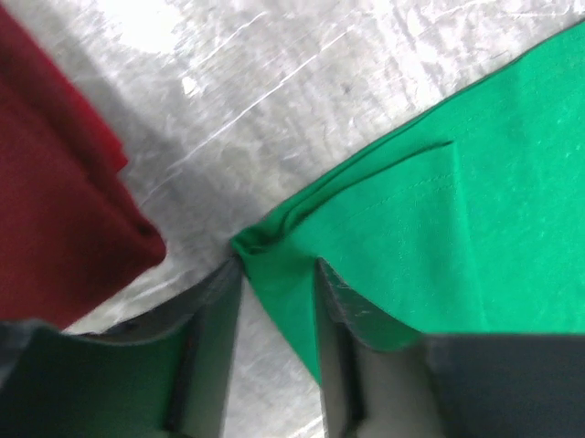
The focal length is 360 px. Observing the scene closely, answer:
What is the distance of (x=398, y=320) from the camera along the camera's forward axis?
0.276ft

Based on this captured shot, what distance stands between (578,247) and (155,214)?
0.900 feet

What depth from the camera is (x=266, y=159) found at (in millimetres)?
142

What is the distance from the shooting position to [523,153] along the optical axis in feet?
0.64

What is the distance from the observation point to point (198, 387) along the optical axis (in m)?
0.08

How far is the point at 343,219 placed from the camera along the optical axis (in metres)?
0.16

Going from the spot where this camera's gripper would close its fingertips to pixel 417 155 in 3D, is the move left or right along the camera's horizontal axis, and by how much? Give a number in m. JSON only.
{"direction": "right", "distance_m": 0.064}

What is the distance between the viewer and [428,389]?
0.109 ft

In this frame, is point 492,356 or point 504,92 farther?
point 504,92

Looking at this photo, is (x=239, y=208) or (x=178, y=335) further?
(x=239, y=208)

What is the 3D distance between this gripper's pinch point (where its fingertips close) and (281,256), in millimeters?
6

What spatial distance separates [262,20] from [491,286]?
0.20 meters

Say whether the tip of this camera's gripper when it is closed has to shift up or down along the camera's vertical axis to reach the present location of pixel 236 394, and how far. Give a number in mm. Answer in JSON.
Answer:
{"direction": "down", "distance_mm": 68}

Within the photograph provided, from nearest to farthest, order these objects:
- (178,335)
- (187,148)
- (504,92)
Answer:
(178,335)
(187,148)
(504,92)

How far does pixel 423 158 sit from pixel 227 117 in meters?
0.09

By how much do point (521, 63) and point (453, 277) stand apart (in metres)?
0.12

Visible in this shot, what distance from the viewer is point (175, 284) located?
145 millimetres

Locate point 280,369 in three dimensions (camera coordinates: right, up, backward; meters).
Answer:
(-0.006, -0.075, -0.181)

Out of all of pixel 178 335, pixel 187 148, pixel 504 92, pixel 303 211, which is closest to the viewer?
pixel 178 335

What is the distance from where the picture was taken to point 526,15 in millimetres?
166

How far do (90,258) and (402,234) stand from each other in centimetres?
14.0

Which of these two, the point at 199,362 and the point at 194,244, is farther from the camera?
the point at 194,244

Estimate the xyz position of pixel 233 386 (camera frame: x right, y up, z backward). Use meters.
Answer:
(-0.028, -0.081, -0.174)

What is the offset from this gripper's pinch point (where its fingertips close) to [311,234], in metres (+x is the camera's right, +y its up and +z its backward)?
(0.015, 0.012, -0.008)

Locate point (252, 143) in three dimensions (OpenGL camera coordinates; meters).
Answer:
(-0.015, 0.030, -0.138)

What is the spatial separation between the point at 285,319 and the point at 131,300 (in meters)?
0.07

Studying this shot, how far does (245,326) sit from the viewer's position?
0.17 meters
